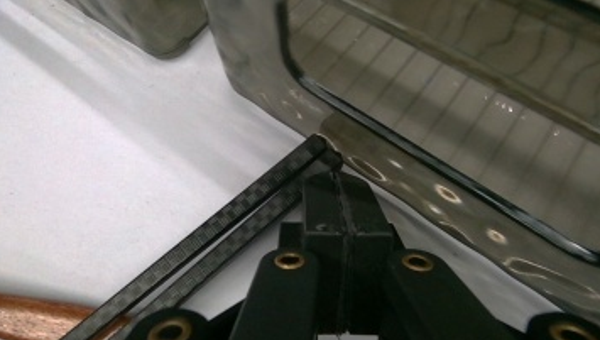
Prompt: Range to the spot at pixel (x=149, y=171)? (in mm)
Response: That's 124 mm.

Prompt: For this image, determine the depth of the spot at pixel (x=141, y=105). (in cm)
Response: I'd estimate 13.5 cm.

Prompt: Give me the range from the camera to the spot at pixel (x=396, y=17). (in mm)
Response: The camera is 59 mm from the spot at pixel (x=396, y=17).

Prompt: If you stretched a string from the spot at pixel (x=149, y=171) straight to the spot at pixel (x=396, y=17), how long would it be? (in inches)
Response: About 3.8 in, straight-line.

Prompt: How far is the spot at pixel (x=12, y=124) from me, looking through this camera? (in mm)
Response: Its depth is about 135 mm.

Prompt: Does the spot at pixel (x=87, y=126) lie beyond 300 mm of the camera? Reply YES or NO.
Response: NO

